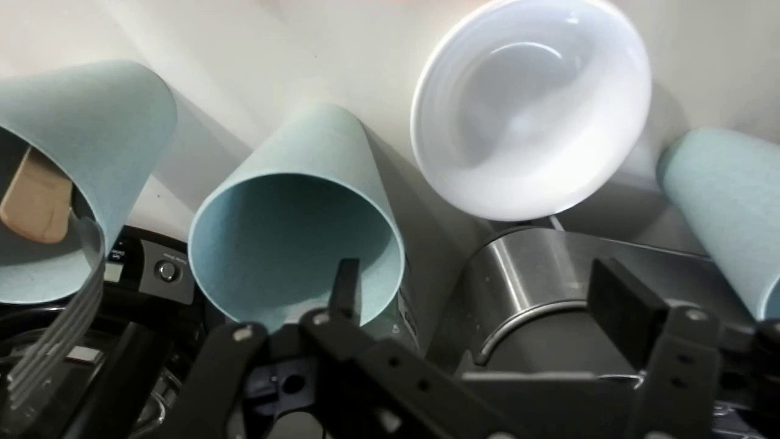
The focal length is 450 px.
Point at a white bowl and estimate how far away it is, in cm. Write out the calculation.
Location: (532, 102)
Edge pixels: (412, 110), (648, 110)
Size in pixels = 648 - 412 = 236 px
Actual size ≈ 13.2 cm
Distance = focal length × actual size / size in pixels = 450 × 13.2 / 236 = 25.2 cm
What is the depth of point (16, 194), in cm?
13.1
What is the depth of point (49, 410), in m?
0.274
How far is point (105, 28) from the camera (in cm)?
25.1
